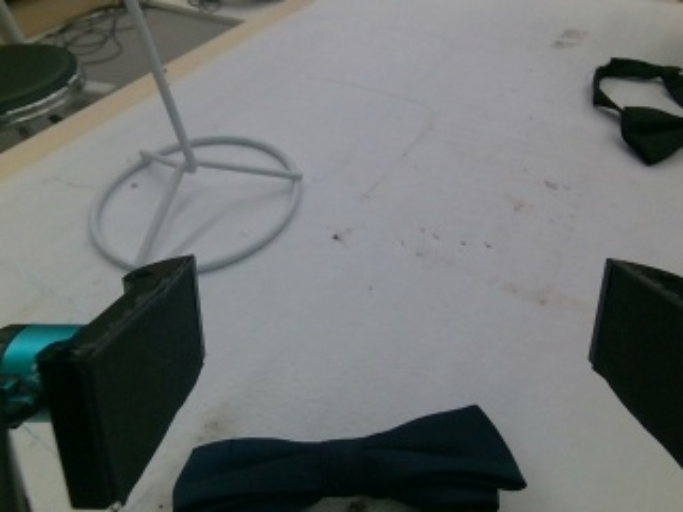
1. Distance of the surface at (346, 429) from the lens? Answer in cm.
20.0 cm.
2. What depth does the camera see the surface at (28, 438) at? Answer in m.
I'd estimate 0.206 m.
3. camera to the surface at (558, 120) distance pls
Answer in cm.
Close to 35.3 cm.
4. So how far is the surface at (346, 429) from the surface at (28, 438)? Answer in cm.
They're about 14.1 cm apart.
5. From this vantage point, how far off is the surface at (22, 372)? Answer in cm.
About 7.1 cm.
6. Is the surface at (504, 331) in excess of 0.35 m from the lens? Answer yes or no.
no
